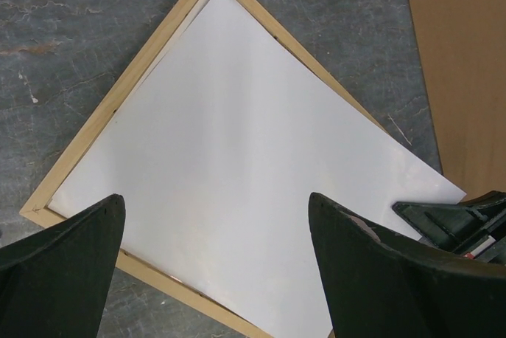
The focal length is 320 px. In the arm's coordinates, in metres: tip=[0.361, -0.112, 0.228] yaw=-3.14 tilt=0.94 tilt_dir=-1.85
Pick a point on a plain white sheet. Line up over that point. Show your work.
Plain white sheet: at (233, 136)
Going straight down, the gripper lands at: (147, 180)
Offset right in the picture ≈ 0.103 m
Offset up in the picture ≈ 0.051 m
Picture right, in the arm's axes = (cos(yaw), sin(yaw)) = (cos(-3.14), sin(-3.14)) = (-1.000, -0.002)
Picture up, in the arm's axes = (-sin(yaw), cos(yaw)) = (0.002, -1.000)
Move = offset right × picture right + offset up × picture up = 0.103 × (-1.000, -0.002) + 0.051 × (0.002, -1.000) = (-0.103, -0.051) m
New position = tip + move = (0.361, -0.112) + (-0.103, -0.051) = (0.258, -0.163) m
Distance to move = √((-0.103)² + (-0.051)²) = 0.115 m
Lined up already (within 0.02 m)? 0.115 ≥ 0.02, so no
